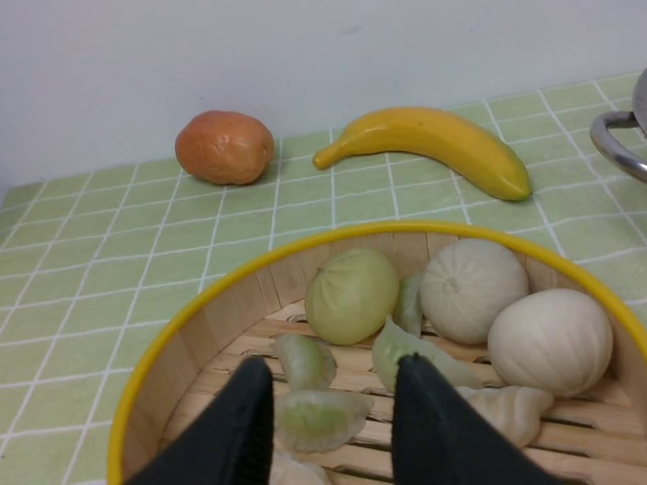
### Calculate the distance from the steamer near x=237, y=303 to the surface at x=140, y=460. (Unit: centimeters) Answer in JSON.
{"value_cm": 10}

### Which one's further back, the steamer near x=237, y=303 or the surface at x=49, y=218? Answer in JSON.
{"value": "surface at x=49, y=218"}

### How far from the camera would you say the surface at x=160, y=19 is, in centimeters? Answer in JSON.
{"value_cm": 47}

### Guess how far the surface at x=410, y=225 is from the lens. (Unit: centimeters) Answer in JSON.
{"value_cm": 31}

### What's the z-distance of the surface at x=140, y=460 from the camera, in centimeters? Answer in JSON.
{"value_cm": 25}

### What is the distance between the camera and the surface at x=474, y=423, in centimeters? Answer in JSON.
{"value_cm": 9}

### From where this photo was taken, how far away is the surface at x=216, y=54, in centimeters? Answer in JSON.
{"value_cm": 49}

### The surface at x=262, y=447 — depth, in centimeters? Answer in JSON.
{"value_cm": 10}

